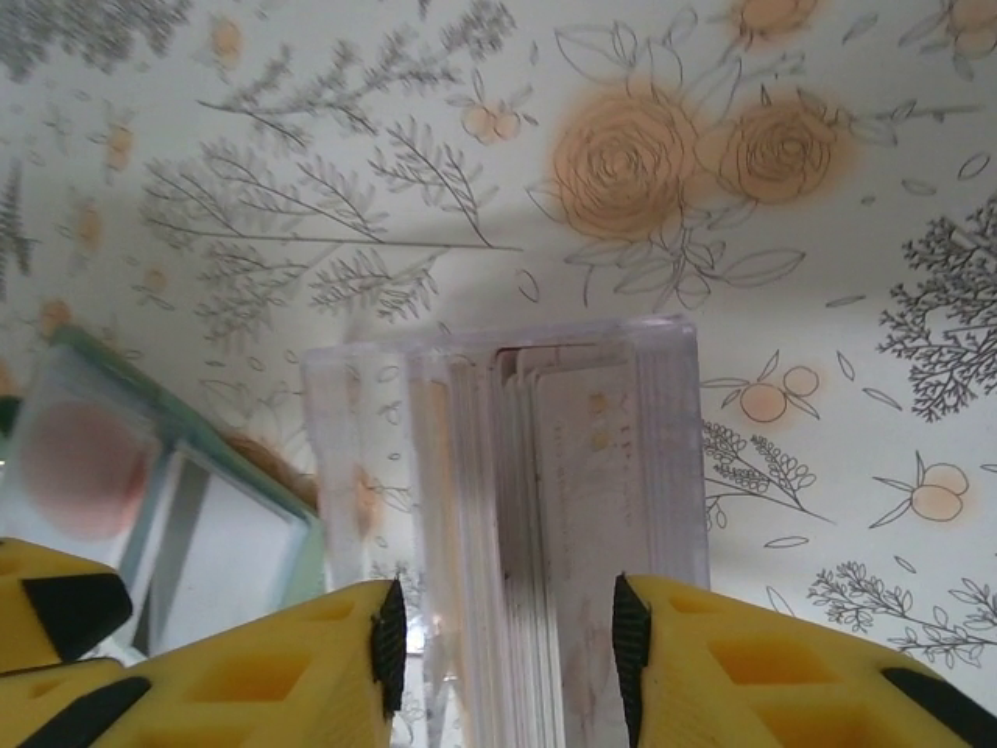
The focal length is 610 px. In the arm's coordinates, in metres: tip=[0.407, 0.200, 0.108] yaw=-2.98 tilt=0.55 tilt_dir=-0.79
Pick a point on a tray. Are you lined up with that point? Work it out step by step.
Tray: pixel (189, 538)
Where the gripper would land: (611, 492)
Offset right in the picture ≈ -0.150 m
Offset up in the picture ≈ -0.021 m
Picture right, in the arm's axes = (cos(yaw), sin(yaw)) = (cos(-2.98), sin(-2.98)) = (-0.987, -0.161)
Picture up, in the arm's axes = (-sin(yaw), cos(yaw)) = (0.161, -0.987)
Move = offset right × picture right + offset up × picture up = -0.150 × (-0.987, -0.161) + (-0.021) × (0.161, -0.987) = (0.145, 0.045) m
New position = tip + move = (0.407, 0.200) + (0.145, 0.045) = (0.552, 0.245) m
Distance to move = √(0.145² + 0.045²) = 0.152 m
Lined up (within 0.02 m)? 0.152 ≥ 0.02, so no
